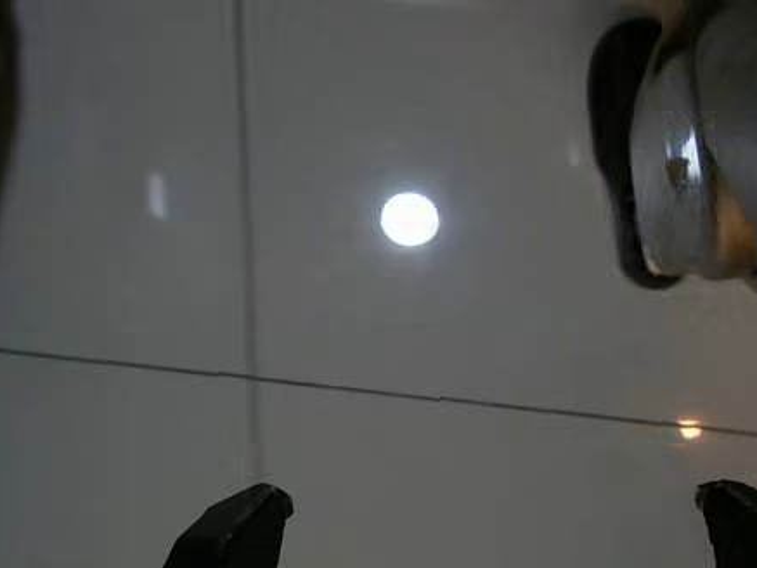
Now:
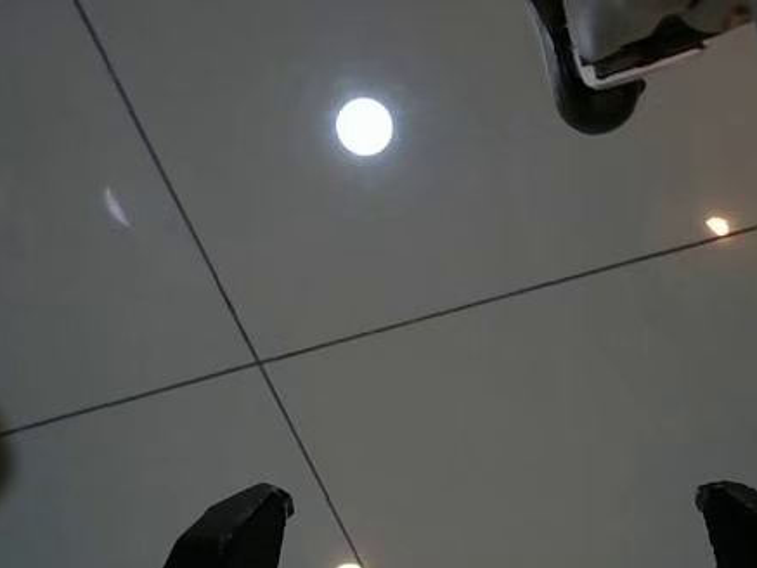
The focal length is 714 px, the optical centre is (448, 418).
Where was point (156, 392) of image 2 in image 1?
[146, 368]
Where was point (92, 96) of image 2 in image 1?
[217, 96]
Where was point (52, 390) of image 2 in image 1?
[50, 328]
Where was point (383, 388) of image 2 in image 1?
[356, 446]
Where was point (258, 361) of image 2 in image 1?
[255, 376]
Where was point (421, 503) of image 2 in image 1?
[344, 567]
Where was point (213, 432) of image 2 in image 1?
[181, 426]
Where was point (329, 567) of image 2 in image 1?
out of view
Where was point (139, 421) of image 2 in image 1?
[116, 389]
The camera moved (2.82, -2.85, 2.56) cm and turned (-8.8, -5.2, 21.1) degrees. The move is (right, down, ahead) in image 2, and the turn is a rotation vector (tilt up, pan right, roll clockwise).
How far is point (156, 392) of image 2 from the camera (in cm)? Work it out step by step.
Match in image 1: (146, 368)
Lens distortion: small
Corrected for the turn = (146, 368) rotated by (8.8, 5.2, -21.1) degrees = (198, 361)
Shift in x = 198 - 156 = 42 px
Pixels from centre = 198 - 448 = -250 px
Depth = (focal length * move right - pixels from centre * move ahead) / shift = (714 * 2.82 - (-250) * 2.56) / 42 = (2013.48 - (-640)) / 42 = 2653.48 / 42 = 63.2 cm
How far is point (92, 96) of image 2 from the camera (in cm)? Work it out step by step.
Match in image 1: (217, 96)
Lens distortion: small
Corrected for the turn = (217, 96) rotated by (8.8, 5.2, -21.1) degrees = (148, 71)
Shift in x = 148 - 92 = 56 px
Pixels from centre = 148 - 448 = -300 px
Depth = (focal length * move right - pixels from centre * move ahead) / shift = (714 * 2.82 - (-300) * 2.56) / 56 = (2013.48 - (-768)) / 56 = 2781.48 / 56 = 49.7 cm
